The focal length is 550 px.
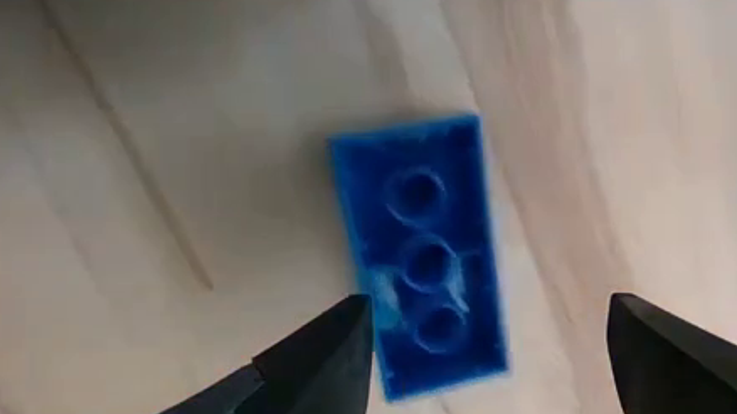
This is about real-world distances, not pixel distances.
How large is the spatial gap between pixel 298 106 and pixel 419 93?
0.029 m

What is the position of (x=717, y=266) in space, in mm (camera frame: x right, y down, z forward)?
(107, 18, 153)

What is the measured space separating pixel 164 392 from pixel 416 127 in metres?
0.094

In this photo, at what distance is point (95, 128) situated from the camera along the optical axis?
0.129 m

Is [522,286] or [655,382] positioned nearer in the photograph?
[655,382]

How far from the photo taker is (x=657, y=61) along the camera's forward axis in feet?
0.454

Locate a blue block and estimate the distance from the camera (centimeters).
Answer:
(428, 278), 12.4 centimeters

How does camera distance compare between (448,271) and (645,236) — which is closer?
(448,271)

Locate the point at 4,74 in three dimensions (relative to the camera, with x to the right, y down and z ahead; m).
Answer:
(-0.076, -0.028, 0.125)

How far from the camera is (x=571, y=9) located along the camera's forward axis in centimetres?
13.4

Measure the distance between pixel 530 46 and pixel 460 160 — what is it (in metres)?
0.040

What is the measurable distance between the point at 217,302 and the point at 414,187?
0.059m

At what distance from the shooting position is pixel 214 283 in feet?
0.457

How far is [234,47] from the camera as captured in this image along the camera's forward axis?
0.129 m

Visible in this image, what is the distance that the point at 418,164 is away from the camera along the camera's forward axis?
0.390 feet

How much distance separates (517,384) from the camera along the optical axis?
0.508ft

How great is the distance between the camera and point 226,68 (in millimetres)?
129
